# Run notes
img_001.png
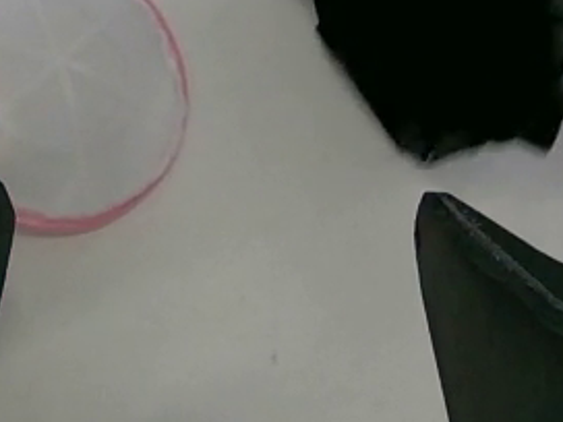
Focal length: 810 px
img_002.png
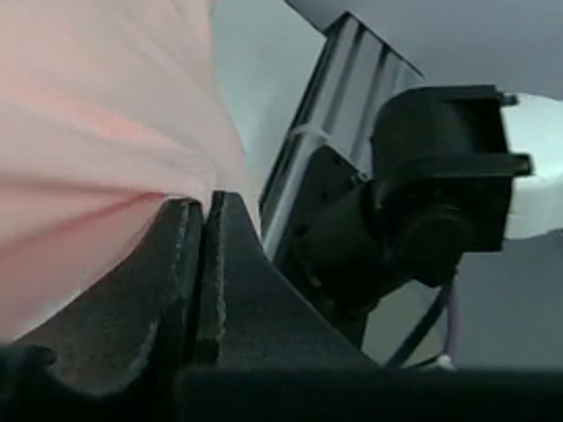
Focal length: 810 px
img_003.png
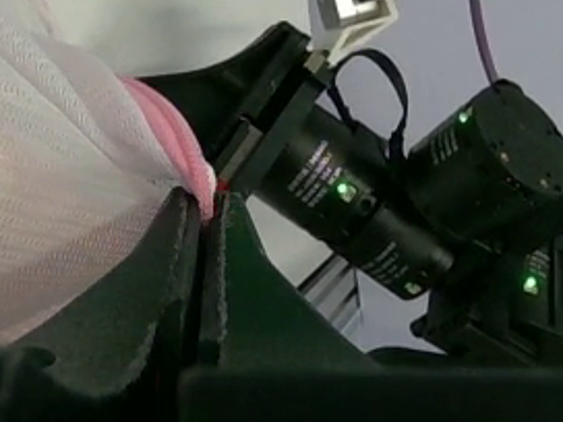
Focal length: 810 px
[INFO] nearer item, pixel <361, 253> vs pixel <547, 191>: Pixel <547, 191>.
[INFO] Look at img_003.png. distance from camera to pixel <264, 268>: 4 inches.
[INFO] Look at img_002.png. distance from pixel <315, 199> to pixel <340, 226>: 3 inches.
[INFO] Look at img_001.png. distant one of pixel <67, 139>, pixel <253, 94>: Pixel <253, 94>.
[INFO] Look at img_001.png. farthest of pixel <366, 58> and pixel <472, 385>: Pixel <366, 58>.
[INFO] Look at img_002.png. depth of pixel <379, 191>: 17 inches.
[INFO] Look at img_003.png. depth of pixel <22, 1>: 15 inches.
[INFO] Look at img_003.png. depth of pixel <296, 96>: 15 inches.
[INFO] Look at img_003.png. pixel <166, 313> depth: 4 inches.
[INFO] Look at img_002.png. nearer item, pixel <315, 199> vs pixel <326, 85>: Pixel <315, 199>.
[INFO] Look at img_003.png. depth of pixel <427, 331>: 17 inches.
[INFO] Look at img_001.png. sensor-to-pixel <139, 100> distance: 17 inches.
